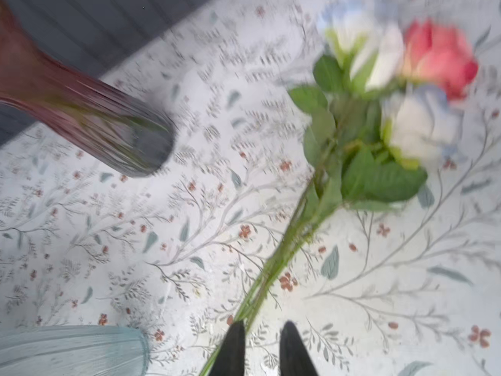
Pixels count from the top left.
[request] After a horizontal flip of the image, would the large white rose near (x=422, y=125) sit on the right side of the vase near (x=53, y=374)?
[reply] no
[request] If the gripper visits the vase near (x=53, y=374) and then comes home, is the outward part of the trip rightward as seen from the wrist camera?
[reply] no
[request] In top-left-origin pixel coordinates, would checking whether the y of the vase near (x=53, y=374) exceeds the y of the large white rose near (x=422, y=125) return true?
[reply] yes
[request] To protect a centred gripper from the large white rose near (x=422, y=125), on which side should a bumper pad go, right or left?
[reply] right
